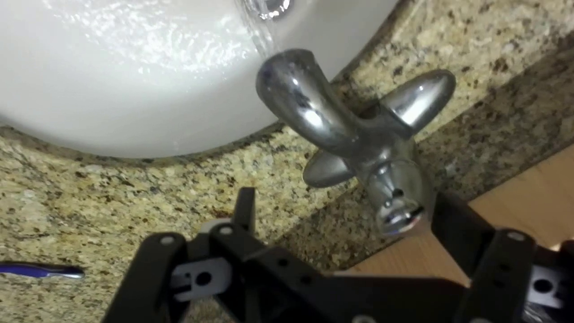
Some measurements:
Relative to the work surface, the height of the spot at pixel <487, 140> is 4 centimeters.
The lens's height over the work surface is 23 centimeters.
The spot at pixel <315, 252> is 4 centimeters above the work surface.
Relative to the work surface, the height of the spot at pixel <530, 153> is 7 centimeters.
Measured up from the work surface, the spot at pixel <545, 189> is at 10 centimeters.
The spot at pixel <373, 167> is 6 centimeters above the work surface.
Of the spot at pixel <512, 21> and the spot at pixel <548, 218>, the spot at pixel <548, 218> is higher.
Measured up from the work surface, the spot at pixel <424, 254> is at 10 centimeters.
